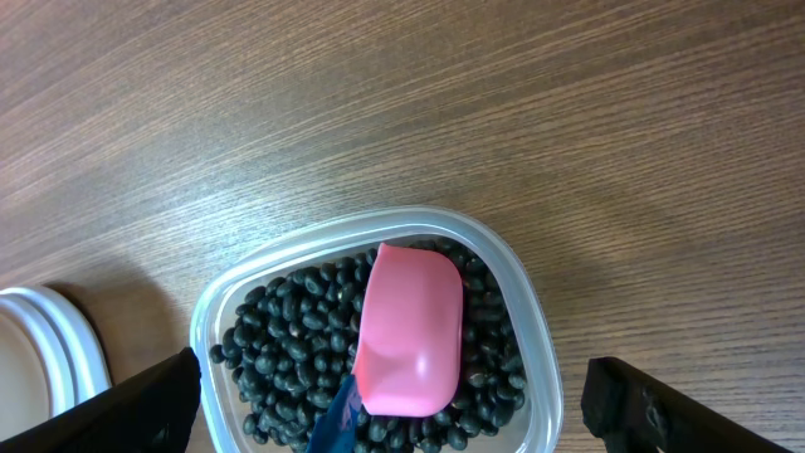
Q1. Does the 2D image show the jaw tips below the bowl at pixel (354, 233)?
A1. Yes

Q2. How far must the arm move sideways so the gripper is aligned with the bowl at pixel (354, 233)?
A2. Left 1.9 centimetres

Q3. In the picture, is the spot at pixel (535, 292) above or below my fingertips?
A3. Above

